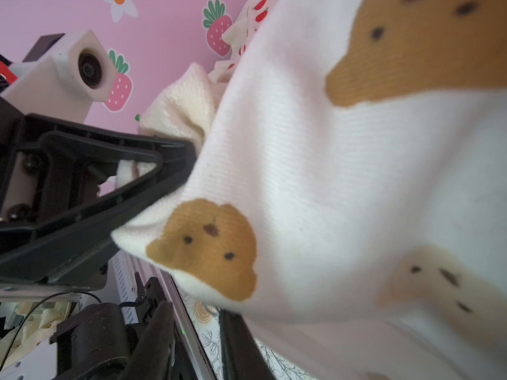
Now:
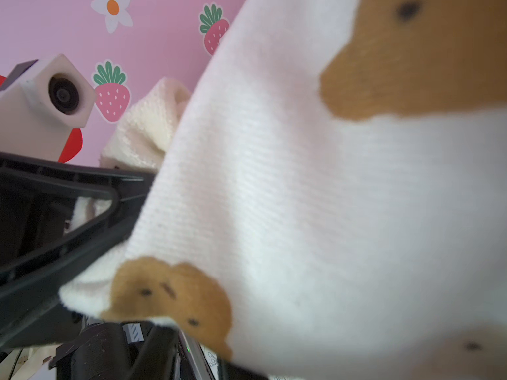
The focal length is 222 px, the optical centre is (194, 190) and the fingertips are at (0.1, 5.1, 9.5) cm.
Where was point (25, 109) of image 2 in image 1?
[54, 81]
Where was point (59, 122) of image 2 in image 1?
[86, 94]
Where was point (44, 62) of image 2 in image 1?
[74, 37]
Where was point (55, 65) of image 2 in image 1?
[84, 40]
